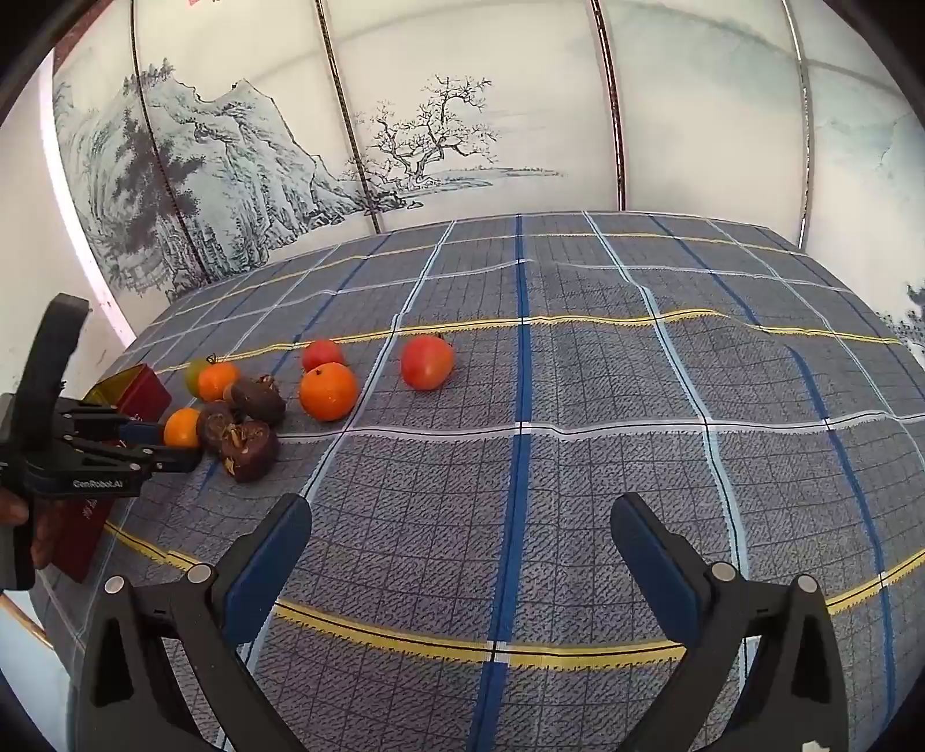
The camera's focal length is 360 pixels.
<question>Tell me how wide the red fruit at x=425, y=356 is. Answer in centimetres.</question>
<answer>3.2 cm</answer>
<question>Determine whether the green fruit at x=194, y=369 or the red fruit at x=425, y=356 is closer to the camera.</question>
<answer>the red fruit</answer>
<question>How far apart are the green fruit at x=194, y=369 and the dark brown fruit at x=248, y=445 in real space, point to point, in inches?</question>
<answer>6.0 in</answer>
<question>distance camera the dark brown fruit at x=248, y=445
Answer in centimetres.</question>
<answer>18.7 cm</answer>
